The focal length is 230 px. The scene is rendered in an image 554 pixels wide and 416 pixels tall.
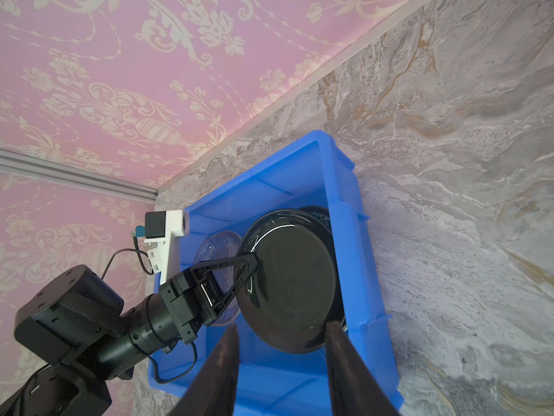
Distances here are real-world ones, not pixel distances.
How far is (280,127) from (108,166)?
539 mm

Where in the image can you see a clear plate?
(213,245)

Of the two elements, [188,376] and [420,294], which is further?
[188,376]

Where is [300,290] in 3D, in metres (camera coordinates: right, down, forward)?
(0.029, 0.092, 0.280)

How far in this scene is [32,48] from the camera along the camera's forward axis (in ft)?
1.13

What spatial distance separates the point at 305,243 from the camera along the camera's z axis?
11.17 inches

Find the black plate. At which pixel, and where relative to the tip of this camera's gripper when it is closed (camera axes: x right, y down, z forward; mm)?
(288,281), offset (13, 35, 195)

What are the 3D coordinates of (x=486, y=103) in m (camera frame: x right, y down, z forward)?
(0.203, -0.094, 0.222)

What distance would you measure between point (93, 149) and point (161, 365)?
505 millimetres

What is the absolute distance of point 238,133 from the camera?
51.0 centimetres

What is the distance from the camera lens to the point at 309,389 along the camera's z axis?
0.24 metres

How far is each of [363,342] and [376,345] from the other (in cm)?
3.8

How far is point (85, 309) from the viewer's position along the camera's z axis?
0.23 m

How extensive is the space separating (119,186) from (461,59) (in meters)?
0.85

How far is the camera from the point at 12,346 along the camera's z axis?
20.70 inches

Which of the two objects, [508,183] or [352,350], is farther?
[508,183]

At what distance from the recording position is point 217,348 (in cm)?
8.1

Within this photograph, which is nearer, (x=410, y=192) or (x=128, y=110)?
(x=410, y=192)

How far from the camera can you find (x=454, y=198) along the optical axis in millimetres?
226
